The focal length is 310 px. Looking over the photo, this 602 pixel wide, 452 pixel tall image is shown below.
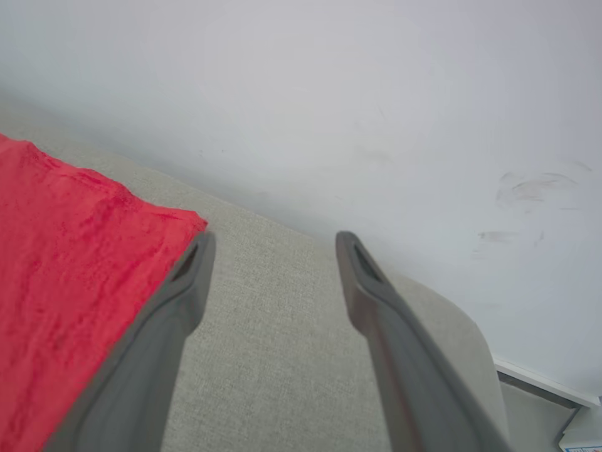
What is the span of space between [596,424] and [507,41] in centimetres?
81.1

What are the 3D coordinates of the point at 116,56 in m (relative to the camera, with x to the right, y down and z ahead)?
(-0.261, -0.243, 0.405)

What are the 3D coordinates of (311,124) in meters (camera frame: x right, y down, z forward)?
(0.015, -0.137, 0.416)

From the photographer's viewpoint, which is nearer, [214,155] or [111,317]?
[111,317]

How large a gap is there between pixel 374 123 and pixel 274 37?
0.525 feet

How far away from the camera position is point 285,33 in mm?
346

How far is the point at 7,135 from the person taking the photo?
1.080ft

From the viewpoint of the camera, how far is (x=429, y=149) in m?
0.405

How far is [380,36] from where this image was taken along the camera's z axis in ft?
1.085

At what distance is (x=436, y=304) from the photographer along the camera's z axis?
395 mm

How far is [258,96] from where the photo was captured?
1.327 ft

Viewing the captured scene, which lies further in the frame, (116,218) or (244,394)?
(116,218)

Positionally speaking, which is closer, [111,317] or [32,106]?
[111,317]

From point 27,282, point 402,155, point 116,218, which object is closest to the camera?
point 27,282

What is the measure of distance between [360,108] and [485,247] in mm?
292

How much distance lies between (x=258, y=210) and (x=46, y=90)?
16.47 inches

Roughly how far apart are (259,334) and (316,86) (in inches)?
11.70

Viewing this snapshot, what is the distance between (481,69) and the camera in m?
0.331

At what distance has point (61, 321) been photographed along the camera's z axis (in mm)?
221

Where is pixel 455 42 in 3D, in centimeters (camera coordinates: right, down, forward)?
(15.9, -18.9, 32.0)

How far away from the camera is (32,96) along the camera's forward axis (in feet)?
1.590

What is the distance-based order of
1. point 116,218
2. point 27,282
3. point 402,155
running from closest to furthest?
point 27,282 → point 116,218 → point 402,155

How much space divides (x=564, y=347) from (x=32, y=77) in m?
1.081
